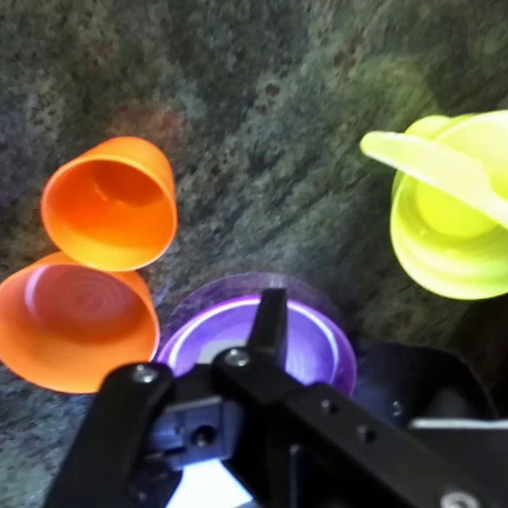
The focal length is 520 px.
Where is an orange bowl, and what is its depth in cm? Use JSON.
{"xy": [73, 338], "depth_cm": 43.9}
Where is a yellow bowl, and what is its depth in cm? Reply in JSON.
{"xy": [479, 267], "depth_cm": 34.7}
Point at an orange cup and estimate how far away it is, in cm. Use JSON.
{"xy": [116, 200], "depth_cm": 38.9}
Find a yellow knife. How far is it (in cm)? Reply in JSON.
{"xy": [487, 194], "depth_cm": 29.1}
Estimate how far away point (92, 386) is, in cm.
41.6
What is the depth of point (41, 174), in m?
0.378
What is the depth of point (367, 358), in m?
0.503
